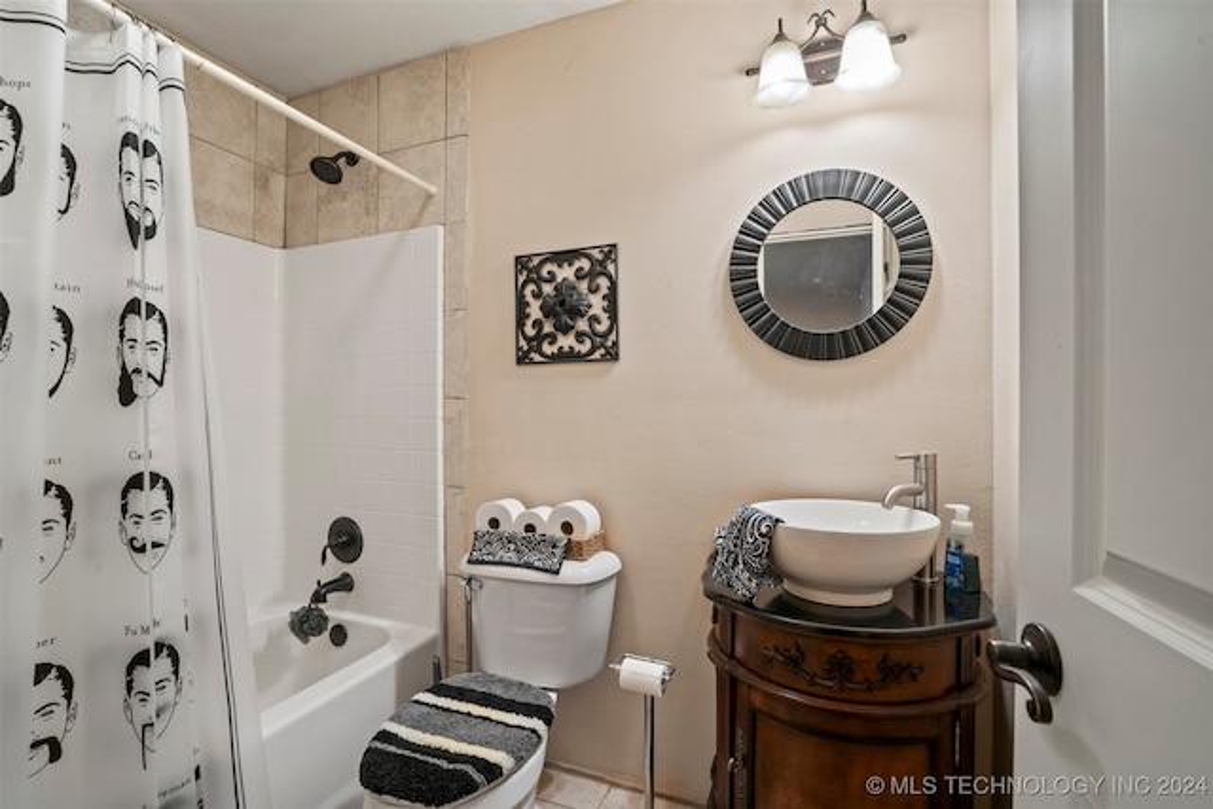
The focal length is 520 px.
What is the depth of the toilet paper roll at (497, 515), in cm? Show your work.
Endpoints: (476, 510), (525, 510)
Physical span ≈ 15.8 cm
Apparent span = 525 − 476 = 49 px
Depth = focal length × physical span ÷ apparent span = 520 × 15.8 ÷ 49 = 167.7 cm
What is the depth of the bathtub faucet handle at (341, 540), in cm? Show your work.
Endpoints: (343, 516), (343, 564)
Physical span ≈ 18.2 cm
Apparent span = 564 − 516 = 48 px
Depth = focal length × physical span ÷ apparent span = 520 × 18.2 ÷ 48 = 197.2 cm
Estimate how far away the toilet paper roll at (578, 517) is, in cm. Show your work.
Endpoints: (548, 519), (601, 519)
Physical span ≈ 16.3 cm
Apparent span = 601 − 548 = 53 px
Depth = focal length × physical span ÷ apparent span = 520 × 16.3 ÷ 53 = 159.9 cm
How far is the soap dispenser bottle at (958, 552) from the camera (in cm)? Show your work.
Endpoints: (960, 503), (960, 590)
Physical span ≈ 20.3 cm
Apparent span = 590 − 503 = 87 px
Depth = focal length × physical span ÷ apparent span = 520 × 20.3 ÷ 87 = 121.3 cm
